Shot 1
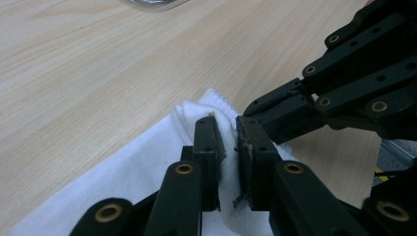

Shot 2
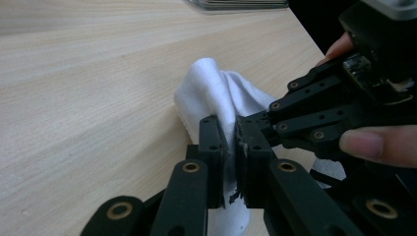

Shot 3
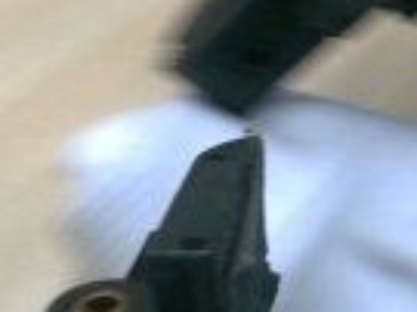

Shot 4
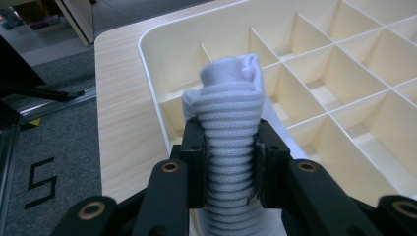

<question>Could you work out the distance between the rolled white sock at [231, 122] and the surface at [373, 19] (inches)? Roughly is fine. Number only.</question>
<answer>9</answer>
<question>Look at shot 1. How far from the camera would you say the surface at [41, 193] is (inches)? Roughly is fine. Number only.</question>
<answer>4</answer>
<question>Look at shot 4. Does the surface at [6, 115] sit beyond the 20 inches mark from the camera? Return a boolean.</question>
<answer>true</answer>
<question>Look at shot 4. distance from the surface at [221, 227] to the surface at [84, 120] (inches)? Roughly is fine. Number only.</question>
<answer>44</answer>
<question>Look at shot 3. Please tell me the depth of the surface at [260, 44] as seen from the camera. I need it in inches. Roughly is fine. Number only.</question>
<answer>6</answer>
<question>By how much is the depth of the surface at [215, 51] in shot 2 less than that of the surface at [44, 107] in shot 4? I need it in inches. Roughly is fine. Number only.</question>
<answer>35</answer>
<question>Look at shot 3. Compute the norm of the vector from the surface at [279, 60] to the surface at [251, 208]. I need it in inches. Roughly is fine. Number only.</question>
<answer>3</answer>
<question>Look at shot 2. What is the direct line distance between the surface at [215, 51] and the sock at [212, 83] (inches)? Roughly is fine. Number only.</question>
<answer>5</answer>
